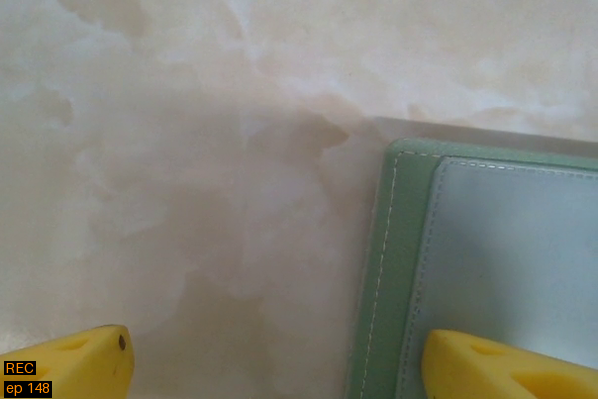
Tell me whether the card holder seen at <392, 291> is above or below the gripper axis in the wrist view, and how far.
Roughly 1.2cm up.
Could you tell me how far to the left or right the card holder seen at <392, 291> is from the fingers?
Roughly 2.8cm right for the card holder seen at <392, 291>.
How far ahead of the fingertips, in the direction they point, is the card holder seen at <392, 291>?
Approximately 0.7cm.
